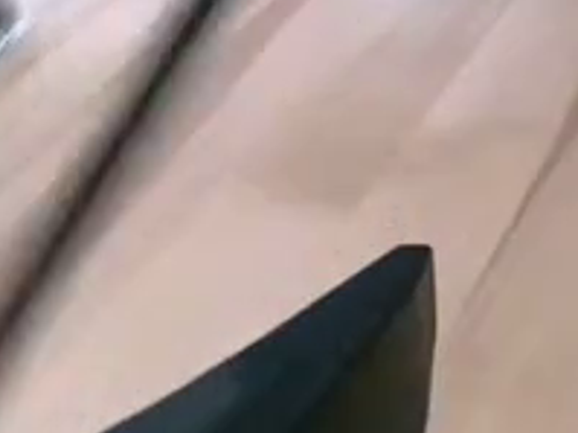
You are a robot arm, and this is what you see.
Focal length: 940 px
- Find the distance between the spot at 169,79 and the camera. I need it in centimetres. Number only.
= 35.0
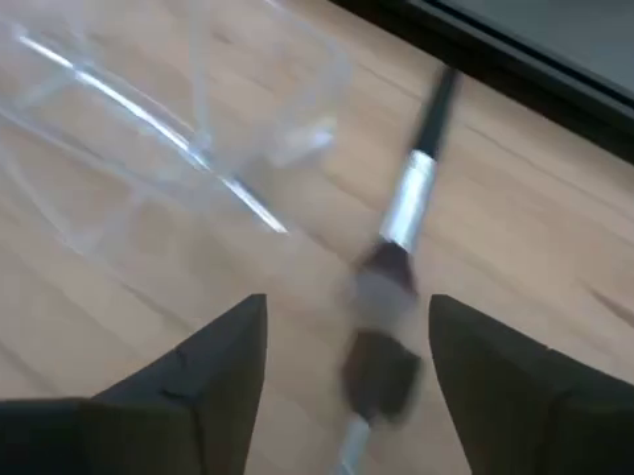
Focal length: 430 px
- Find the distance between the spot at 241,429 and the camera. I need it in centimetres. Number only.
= 8.0
